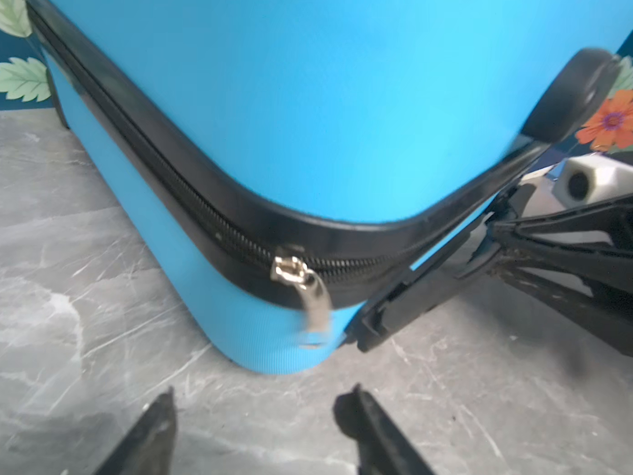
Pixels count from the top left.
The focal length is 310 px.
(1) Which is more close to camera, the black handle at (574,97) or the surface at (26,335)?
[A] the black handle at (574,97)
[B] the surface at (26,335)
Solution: [A]
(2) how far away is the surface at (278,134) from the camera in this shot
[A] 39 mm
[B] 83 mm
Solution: [B]
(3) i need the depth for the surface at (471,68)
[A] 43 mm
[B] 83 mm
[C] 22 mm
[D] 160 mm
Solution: [B]
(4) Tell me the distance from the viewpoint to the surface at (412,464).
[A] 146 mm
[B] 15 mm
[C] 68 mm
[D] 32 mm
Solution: [C]
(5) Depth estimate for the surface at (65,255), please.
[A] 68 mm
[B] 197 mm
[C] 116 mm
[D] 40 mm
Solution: [B]
